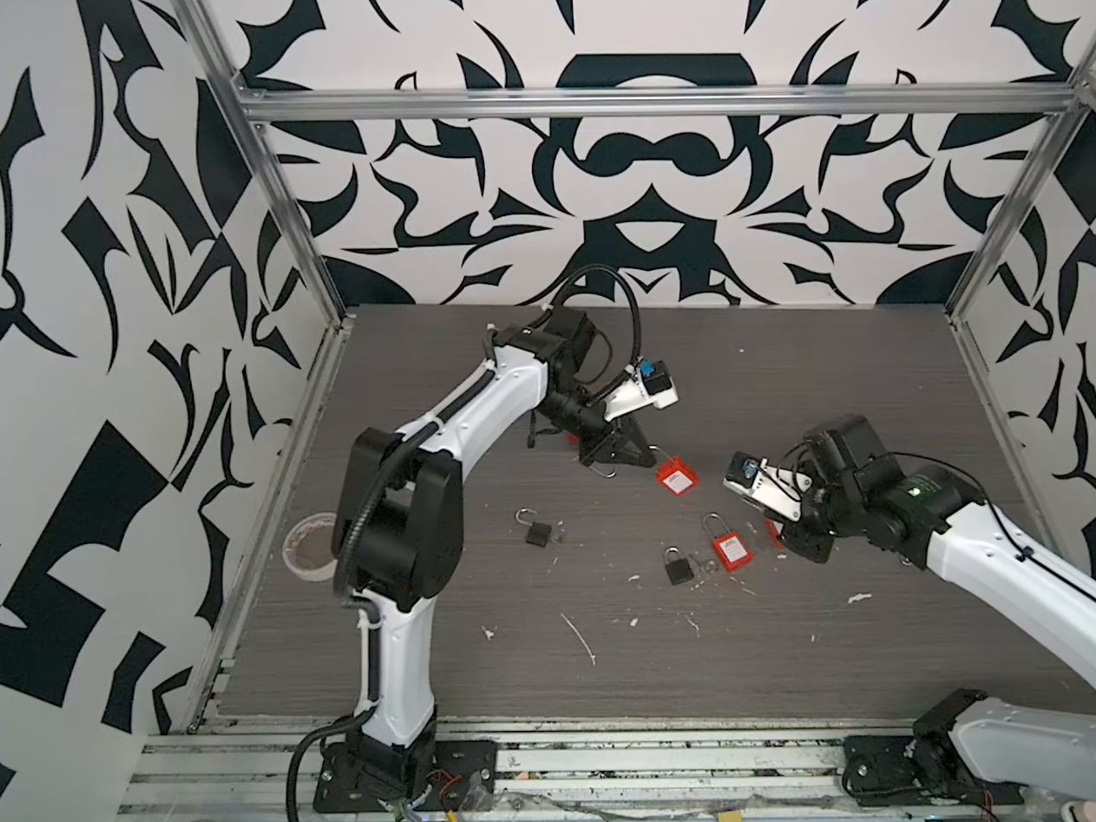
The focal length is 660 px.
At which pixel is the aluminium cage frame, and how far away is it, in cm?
(1076, 95), 93.9 cm
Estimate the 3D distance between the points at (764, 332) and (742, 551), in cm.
49.7
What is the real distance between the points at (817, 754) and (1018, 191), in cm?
90.6
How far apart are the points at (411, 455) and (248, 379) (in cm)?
61.1
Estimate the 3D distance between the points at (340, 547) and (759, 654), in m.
0.557
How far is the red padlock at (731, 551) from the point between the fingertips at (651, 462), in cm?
18.3
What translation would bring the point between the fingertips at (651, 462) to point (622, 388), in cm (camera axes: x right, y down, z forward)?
-3.8, -9.8, -7.0
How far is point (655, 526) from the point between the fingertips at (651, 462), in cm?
14.6
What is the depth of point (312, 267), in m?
1.180
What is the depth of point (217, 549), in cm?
93.8
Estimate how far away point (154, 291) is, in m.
0.812
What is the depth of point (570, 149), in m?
1.044
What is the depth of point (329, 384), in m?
1.143
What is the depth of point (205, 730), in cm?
80.9
